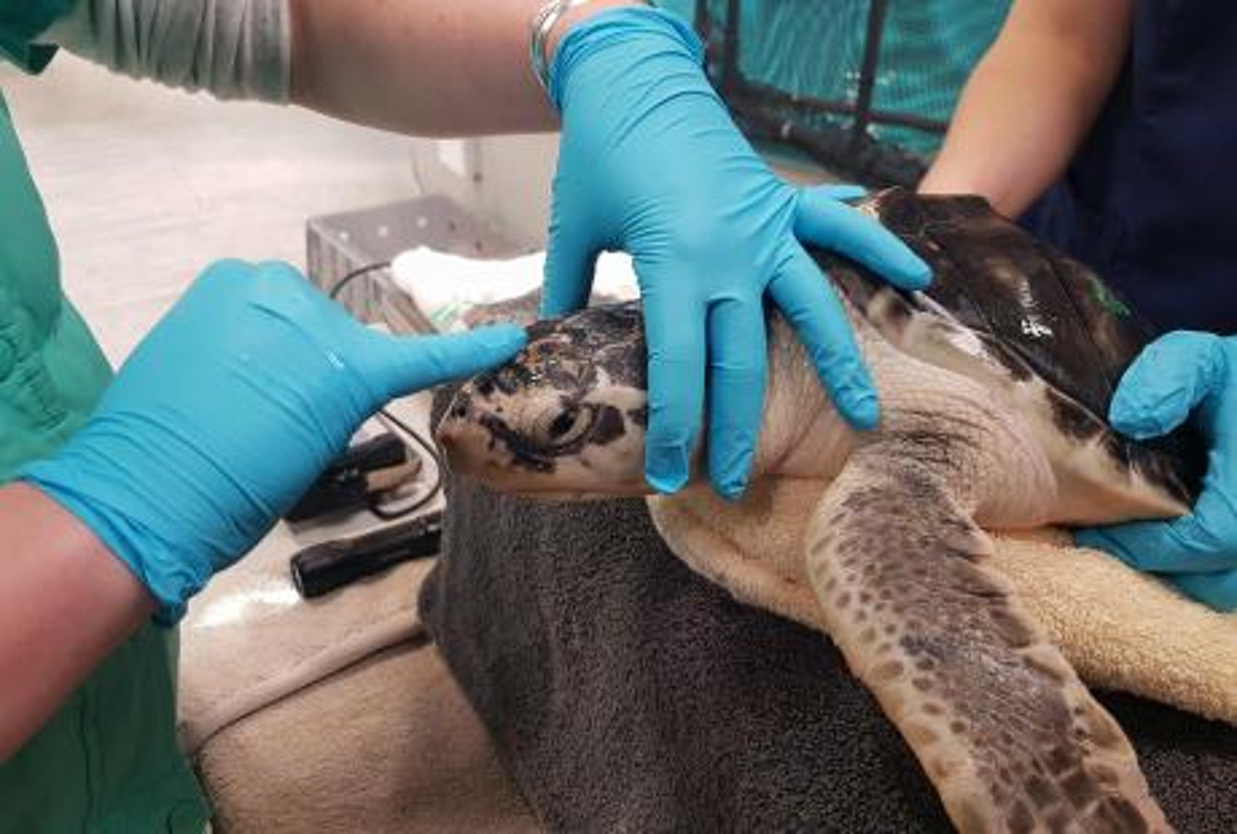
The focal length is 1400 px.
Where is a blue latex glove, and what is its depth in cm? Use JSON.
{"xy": [237, 418], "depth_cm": 55.0}
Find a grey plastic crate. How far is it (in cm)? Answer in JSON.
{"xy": [391, 240], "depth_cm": 134.8}
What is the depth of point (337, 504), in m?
0.971
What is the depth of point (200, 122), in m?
1.830
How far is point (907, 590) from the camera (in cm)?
56.3
